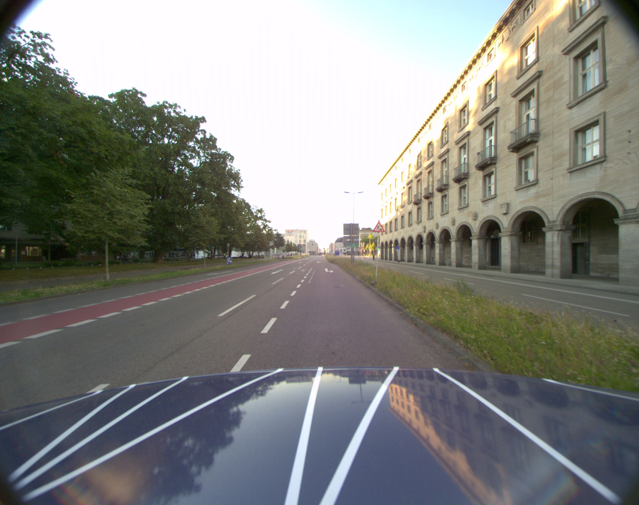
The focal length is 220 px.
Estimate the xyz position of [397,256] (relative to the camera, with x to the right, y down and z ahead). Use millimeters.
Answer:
(15882, 391, 46735)

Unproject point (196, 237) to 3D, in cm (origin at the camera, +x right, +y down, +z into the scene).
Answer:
(-1269, -180, 2296)

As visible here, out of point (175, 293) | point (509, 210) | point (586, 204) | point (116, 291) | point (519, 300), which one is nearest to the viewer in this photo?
point (519, 300)

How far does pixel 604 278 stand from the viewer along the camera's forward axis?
14.2 meters

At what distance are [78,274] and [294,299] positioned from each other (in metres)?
18.2

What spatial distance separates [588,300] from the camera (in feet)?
28.8

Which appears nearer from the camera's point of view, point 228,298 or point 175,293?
point 228,298

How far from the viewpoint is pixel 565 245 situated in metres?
13.9

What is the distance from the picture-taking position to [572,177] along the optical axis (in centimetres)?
1319

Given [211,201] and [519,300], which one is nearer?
[519,300]

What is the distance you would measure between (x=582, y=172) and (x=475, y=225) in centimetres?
922

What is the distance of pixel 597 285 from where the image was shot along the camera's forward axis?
11704mm

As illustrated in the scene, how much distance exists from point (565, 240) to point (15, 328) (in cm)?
2437

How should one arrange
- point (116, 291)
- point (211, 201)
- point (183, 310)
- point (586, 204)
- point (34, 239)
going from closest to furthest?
point (183, 310), point (116, 291), point (586, 204), point (211, 201), point (34, 239)

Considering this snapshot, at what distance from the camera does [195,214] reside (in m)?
23.8

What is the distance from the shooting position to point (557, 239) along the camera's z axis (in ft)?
46.3

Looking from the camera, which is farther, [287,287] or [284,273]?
[284,273]

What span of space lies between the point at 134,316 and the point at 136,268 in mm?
19275

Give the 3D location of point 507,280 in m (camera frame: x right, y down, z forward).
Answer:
(12.67, 1.73, 15.20)

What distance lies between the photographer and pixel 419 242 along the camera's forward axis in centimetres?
3563

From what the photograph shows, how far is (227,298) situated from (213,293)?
1.79 m

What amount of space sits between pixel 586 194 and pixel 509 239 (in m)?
5.60

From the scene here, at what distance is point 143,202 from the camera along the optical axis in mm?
13461
